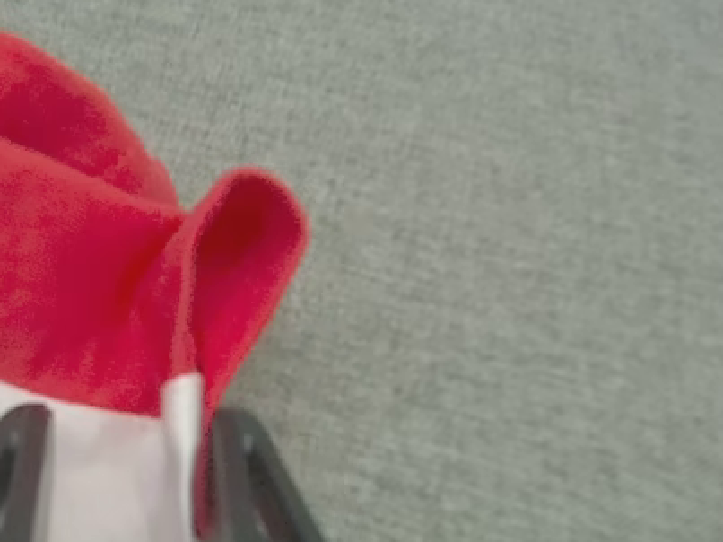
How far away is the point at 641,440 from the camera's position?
13.0cm

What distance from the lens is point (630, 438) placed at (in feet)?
0.425

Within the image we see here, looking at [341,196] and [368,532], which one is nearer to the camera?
[368,532]

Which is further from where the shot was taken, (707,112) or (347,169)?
(707,112)

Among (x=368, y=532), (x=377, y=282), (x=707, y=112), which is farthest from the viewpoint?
(x=707, y=112)

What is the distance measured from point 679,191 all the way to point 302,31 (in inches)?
2.78

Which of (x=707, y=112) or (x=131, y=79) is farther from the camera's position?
(x=707, y=112)

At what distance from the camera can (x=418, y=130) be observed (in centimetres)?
16.0

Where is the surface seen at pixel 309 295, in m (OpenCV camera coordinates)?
(-0.008, 0.003, 0.131)

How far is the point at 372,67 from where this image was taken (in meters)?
0.169

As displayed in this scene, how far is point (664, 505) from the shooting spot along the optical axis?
4.89 inches

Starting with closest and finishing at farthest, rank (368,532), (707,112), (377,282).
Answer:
(368,532), (377,282), (707,112)

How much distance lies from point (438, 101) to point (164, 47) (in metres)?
0.049

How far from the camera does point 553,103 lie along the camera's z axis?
0.174 metres

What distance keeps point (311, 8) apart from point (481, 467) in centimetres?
9.8

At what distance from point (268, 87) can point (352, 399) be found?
6.3 cm

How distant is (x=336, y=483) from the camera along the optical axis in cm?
11.3

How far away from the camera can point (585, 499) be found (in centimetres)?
12.1

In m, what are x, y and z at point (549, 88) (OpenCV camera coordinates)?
(0.032, -0.032, 0.176)

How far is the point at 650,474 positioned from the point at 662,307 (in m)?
0.030

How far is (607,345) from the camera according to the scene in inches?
5.49

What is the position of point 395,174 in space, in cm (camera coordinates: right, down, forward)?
(0.5, -1.6, 15.2)
